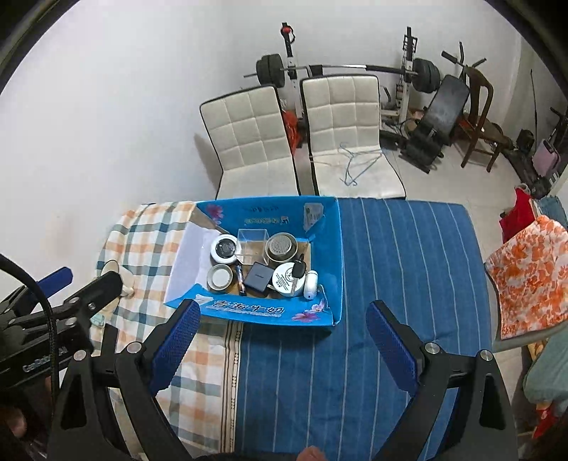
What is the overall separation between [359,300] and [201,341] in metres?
0.35

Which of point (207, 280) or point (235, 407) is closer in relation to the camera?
point (235, 407)

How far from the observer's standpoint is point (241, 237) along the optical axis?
1.674 feet

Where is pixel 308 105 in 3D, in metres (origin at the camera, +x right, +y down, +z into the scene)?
(0.125, -0.628, 0.870)

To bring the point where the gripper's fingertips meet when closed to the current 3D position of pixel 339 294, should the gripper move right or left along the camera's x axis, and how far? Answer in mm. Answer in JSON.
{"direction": "right", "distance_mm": 91}

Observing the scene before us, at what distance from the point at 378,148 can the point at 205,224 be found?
991mm

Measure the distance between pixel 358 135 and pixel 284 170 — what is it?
0.44 meters

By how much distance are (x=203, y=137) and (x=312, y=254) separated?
110.0cm

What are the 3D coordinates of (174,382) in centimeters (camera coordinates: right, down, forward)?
(-24.8, 32.8, 38.6)

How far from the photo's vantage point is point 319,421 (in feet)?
1.02

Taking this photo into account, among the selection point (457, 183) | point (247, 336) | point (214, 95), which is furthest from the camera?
point (457, 183)

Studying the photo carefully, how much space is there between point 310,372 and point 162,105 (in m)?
1.15

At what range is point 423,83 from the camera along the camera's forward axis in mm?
1087

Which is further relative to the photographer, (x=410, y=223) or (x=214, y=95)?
(x=214, y=95)

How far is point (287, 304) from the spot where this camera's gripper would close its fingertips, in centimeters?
29.1

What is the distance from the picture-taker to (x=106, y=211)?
0.58 metres

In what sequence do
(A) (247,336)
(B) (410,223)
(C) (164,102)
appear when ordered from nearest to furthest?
1. (A) (247,336)
2. (B) (410,223)
3. (C) (164,102)

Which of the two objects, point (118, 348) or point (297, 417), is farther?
point (118, 348)

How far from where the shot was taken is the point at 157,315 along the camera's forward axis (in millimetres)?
477

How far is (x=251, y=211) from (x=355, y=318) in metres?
0.31

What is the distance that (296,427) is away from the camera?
12.20 inches

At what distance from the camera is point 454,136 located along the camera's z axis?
4.862 ft

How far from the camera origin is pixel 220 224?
0.51m

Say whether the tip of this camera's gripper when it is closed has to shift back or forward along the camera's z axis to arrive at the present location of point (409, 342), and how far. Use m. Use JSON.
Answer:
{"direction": "back", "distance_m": 0.056}

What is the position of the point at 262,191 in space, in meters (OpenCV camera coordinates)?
(-0.091, -0.236, 1.016)

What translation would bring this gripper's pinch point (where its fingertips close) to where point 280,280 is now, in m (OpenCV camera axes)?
(-0.003, 0.041, 0.296)

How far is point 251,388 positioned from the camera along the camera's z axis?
0.36 metres
